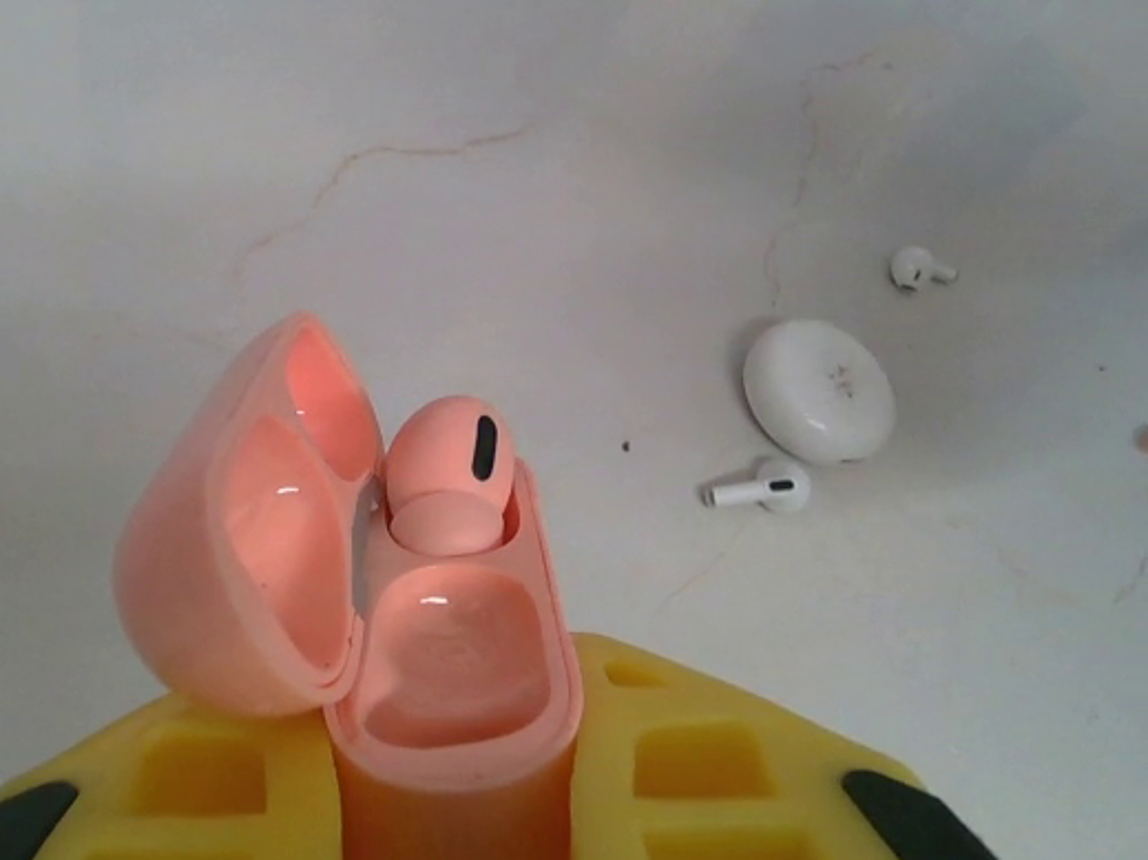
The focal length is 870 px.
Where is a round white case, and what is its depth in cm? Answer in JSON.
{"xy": [819, 390], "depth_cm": 26.3}
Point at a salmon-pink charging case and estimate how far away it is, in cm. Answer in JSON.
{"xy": [456, 805], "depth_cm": 6.4}
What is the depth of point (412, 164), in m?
0.290
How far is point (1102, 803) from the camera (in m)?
0.241
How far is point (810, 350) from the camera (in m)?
0.272
